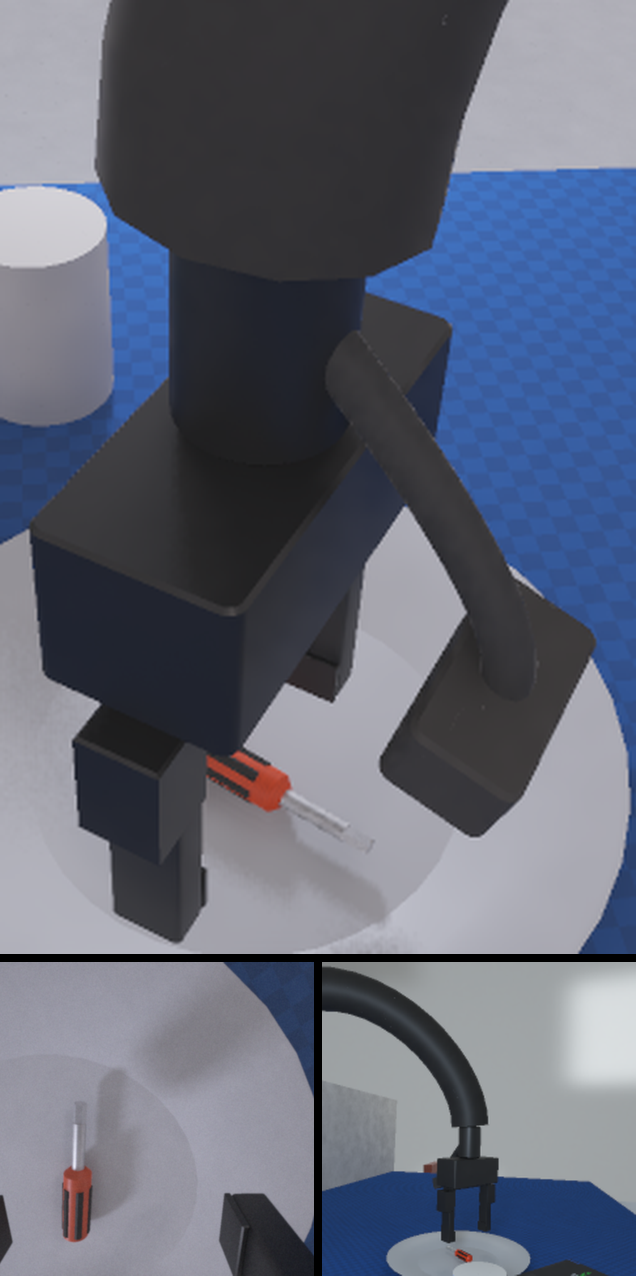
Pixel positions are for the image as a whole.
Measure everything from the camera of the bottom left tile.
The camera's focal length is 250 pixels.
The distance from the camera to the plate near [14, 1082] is 11.6 centimetres.
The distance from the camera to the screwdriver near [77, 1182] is 12.0 centimetres.
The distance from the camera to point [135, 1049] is 11.2 centimetres.
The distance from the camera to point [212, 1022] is 10.4 centimetres.
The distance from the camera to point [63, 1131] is 12.6 centimetres.
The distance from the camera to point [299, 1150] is 12.3 centimetres.
